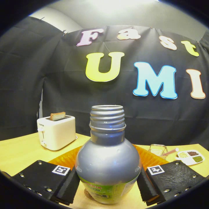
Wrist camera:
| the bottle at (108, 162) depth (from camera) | 6 cm |
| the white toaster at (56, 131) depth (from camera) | 37 cm |
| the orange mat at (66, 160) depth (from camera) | 9 cm |
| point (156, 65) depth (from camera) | 57 cm |
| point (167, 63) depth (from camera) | 55 cm |
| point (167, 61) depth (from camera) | 55 cm |
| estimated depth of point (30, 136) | 45 cm |
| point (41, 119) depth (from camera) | 39 cm |
